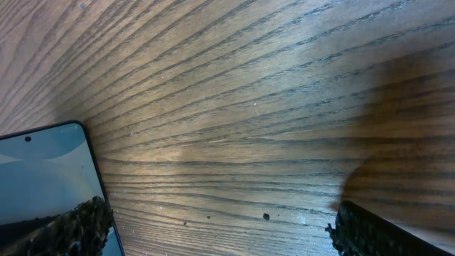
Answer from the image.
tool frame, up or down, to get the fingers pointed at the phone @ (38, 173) Shift down.
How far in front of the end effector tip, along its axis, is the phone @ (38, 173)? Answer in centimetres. 6 centimetres in the pointing direction.
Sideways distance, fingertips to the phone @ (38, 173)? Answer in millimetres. Looks like 136 millimetres to the left.
